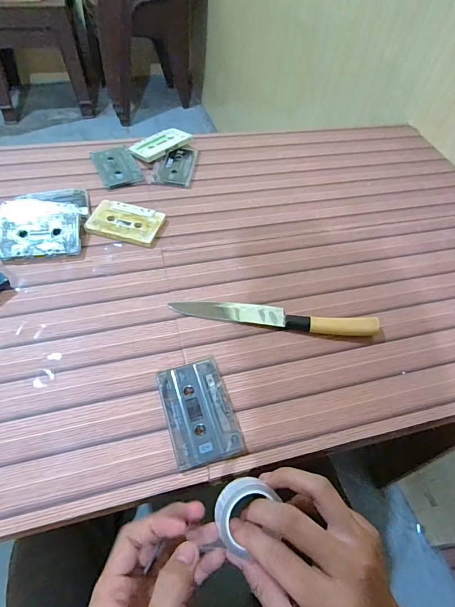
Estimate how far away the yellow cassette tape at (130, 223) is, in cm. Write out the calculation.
Opposite edges: (90, 214), (159, 231)
Physical size across the line of sight ≈ 10.2 cm
Size in pixels = √((159 − 90)² + (231 − 214)²) = 71 px
Focal length ≈ 360 px
Distance from the camera = focal length × physical size / size in pixels = 360 × 10.2 / 71 = 51.7 cm
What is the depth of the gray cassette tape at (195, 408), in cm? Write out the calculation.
Opposite edges: (186, 365), (213, 463)
Physical size across the line of sight ≈ 10.2 cm
Size in pixels = √((213 − 186)² + (463 − 365)²) = 102 px
Distance from the camera = focal length × physical size / size in pixels = 360 × 10.2 / 102 = 36.0 cm
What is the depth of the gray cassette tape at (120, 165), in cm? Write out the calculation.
Opposite edges: (96, 172), (138, 163)
Physical size across the line of sight ≈ 7.0 cm
Size in pixels = √((138 − 96)² + (172 − 163)²) = 43 px
Distance from the camera = focal length × physical size / size in pixels = 360 × 7.0 / 43 = 58.6 cm
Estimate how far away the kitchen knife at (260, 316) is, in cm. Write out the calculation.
Opposite edges: (169, 307), (379, 330)
Physical size across the line of sight ≈ 25.5 cm
Size in pixels = √((379 − 169)² + (330 − 307)²) = 211 px
Distance from the camera = focal length × physical size / size in pixels = 360 × 25.5 / 211 = 43.5 cm
